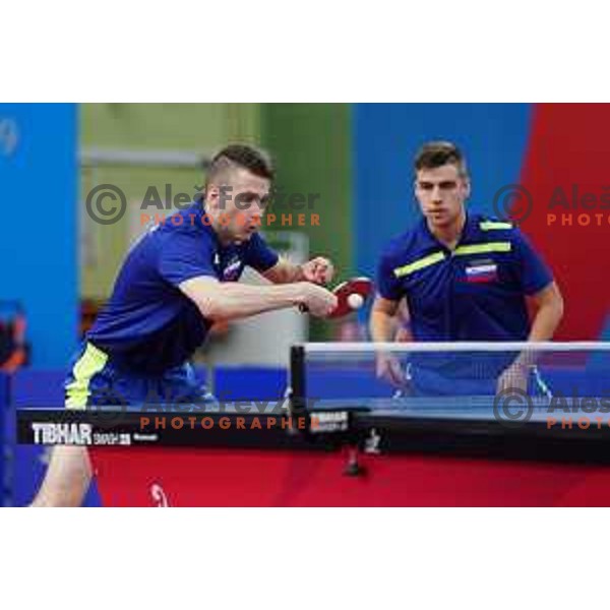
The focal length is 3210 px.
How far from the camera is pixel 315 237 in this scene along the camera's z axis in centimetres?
1380

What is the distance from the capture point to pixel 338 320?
12914mm

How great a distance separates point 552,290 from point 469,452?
3.21 metres

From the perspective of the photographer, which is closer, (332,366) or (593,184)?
(332,366)

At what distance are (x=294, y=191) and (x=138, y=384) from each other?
435cm

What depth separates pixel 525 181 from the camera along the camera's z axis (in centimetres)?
1362

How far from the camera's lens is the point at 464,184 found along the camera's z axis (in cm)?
1236

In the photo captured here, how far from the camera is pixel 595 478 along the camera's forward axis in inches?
340

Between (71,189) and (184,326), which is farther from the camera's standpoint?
(71,189)

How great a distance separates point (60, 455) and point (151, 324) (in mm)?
871

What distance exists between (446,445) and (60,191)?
5751 millimetres

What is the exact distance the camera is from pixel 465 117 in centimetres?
1330

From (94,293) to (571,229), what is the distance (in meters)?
4.89

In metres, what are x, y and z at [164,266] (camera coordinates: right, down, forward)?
(-0.46, -0.13, 10.53)

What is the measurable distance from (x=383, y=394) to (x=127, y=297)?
3.46 ft

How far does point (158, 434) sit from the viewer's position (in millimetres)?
9672

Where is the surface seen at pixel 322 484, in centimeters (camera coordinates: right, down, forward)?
(5, 53, 942)

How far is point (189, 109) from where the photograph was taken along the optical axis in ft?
59.0

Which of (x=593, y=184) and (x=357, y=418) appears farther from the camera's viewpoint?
(x=593, y=184)

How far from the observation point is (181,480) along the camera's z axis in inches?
383

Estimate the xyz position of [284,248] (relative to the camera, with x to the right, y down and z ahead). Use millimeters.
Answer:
(-93, -251, 14266)

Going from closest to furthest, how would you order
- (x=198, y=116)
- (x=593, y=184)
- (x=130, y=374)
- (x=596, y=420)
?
1. (x=596, y=420)
2. (x=130, y=374)
3. (x=593, y=184)
4. (x=198, y=116)

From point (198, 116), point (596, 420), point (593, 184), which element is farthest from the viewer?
point (198, 116)
